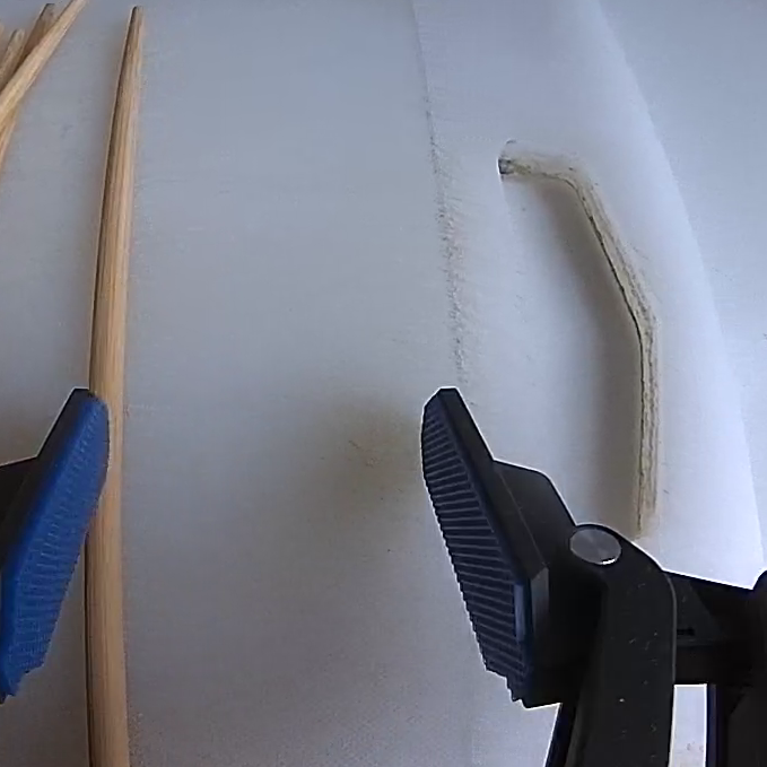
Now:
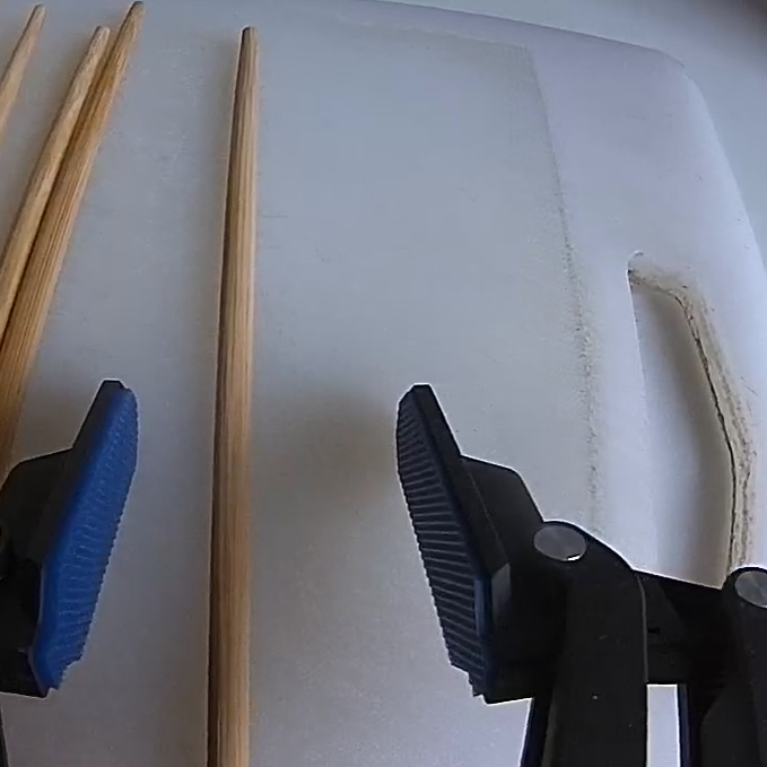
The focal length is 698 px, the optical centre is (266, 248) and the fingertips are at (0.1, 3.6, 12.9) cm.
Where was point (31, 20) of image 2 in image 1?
out of view
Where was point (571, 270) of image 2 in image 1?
[435, 165]
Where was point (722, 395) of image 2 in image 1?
[619, 267]
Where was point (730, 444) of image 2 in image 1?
[632, 314]
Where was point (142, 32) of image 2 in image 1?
[72, 25]
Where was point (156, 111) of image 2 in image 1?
[63, 88]
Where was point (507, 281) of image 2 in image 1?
[375, 184]
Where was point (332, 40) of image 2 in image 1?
[222, 3]
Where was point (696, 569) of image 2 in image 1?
[596, 439]
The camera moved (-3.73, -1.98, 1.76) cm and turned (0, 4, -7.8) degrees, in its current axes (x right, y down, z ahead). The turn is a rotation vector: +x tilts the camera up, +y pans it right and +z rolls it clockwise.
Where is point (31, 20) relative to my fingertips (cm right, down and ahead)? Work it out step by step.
In image 1: out of view, so can't triangulate
Estimated depth ≈ 19.7 cm
Right of the camera ≈ -7.2 cm
Down from the camera ≈ -7.0 cm
From the fingertips = (right, down, depth) − fingertips = (-7.2, -7.0, 19.7) − (0.1, 3.6, 12.9) = (-7.3, -10.6, 6.8) cm
Would the fingertips close on that exact spot? no
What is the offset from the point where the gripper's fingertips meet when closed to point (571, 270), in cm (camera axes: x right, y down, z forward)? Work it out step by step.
In image 1: (435, 165)
Lens distortion: too large to triangulate
Estimated depth ≈ 15.0 cm
Right of the camera ≈ 7.0 cm
Down from the camera ≈ 0.5 cm
From the fingertips = (right, down, depth) − fingertips = (7.0, 0.5, 15.0) − (0.1, 3.6, 12.9) = (6.9, -3.1, 2.1) cm
Would the fingertips close on that exact spot? no
